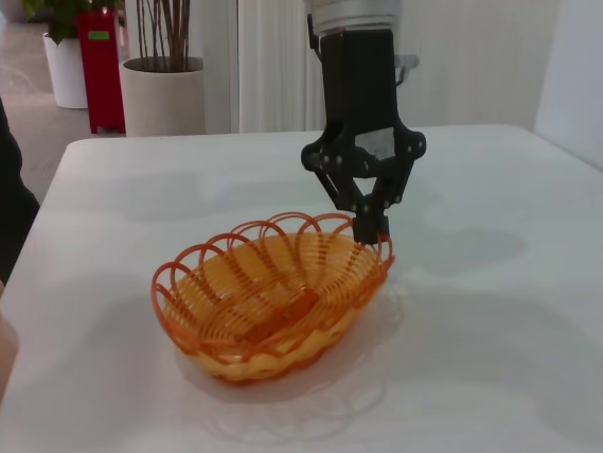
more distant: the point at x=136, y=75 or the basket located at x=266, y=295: The point at x=136, y=75.
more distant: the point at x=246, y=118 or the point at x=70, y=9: The point at x=70, y=9.
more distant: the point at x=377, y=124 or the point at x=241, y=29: The point at x=241, y=29.
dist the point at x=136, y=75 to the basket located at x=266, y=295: 207.2 cm.
